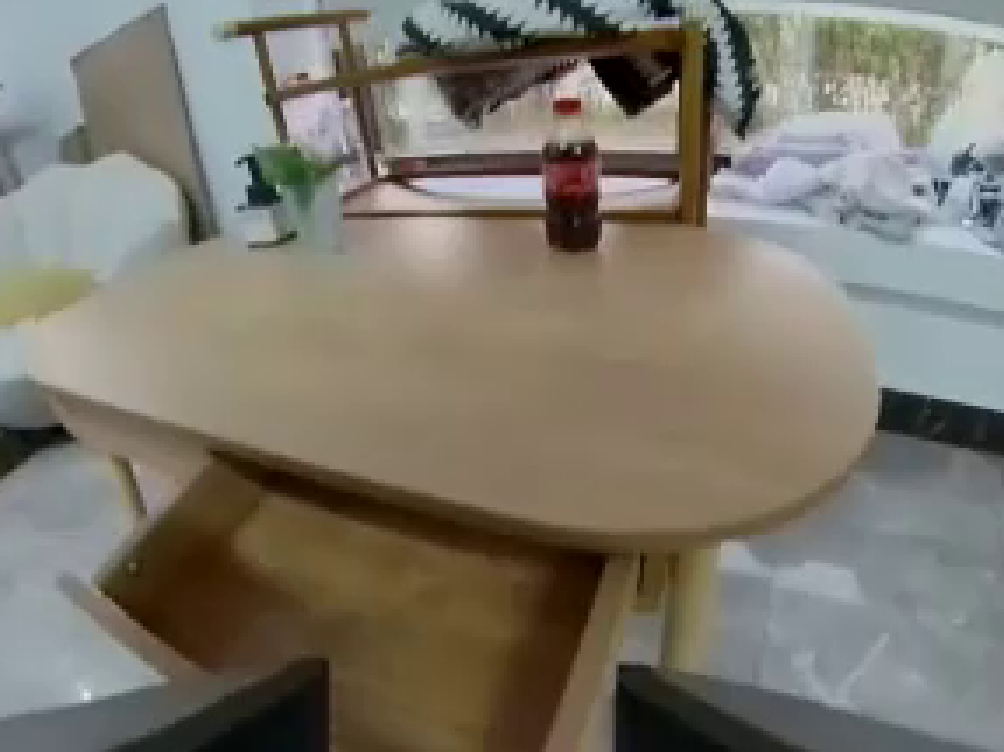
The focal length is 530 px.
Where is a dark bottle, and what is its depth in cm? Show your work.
Location: (568, 187)
Endpoints: (570, 92), (570, 250)
Span in the image = 250 - 92 = 158 px
Actual span ~ 16.4 cm
Depth = focal length * actual span / span in the image = 530 * 16.4 / 158 = 55.0 cm
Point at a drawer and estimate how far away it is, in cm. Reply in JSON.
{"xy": [383, 652], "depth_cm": 33.2}
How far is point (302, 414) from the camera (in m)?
0.37
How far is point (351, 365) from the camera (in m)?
0.42
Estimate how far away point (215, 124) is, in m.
1.23
